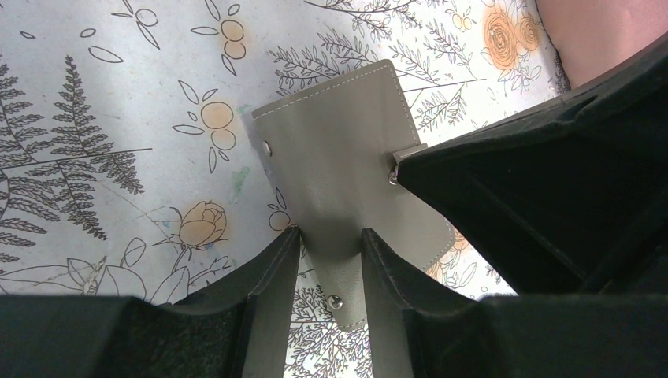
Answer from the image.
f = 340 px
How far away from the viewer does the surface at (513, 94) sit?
About 24.7 centimeters from the camera.
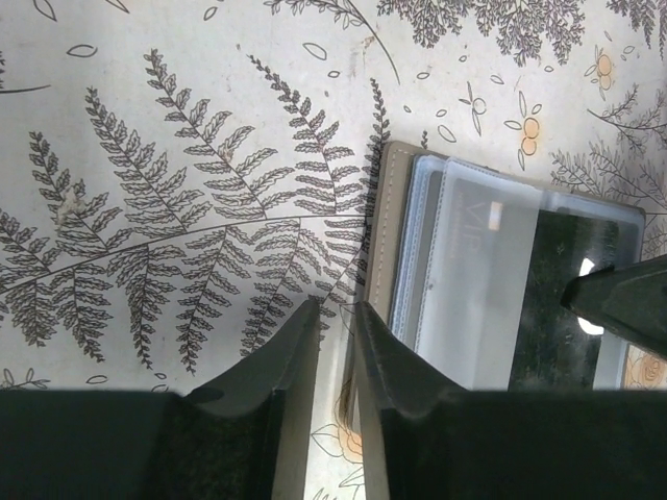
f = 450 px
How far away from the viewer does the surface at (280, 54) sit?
About 14.1 centimeters from the camera.
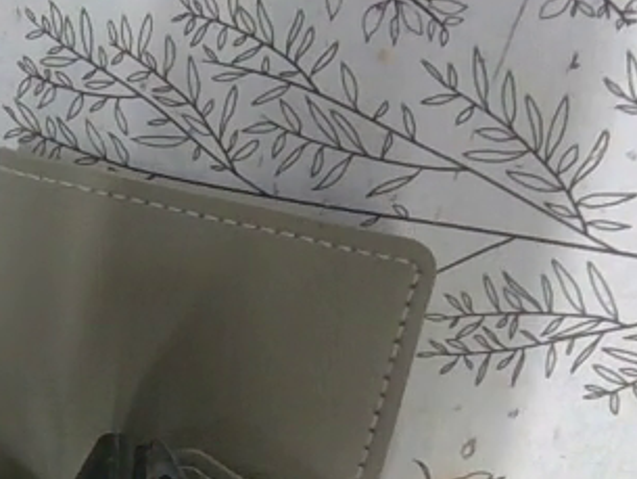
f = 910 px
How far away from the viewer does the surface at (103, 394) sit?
About 14.7 centimeters from the camera.
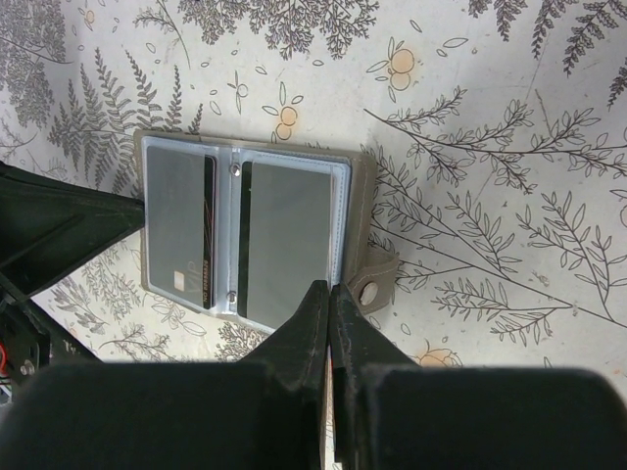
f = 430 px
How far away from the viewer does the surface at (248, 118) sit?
About 22.1 centimeters from the camera.
